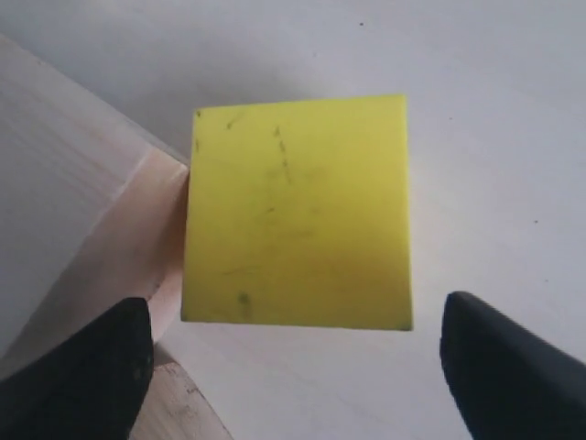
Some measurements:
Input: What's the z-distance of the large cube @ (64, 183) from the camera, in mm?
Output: 114 millimeters
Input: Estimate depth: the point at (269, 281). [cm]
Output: 11.6 centimeters
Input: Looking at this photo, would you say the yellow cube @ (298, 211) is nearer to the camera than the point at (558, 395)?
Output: no
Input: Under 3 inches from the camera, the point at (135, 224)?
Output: no
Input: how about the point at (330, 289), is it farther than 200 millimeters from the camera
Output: no
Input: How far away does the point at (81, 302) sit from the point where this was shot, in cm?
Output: 12.4 centimeters
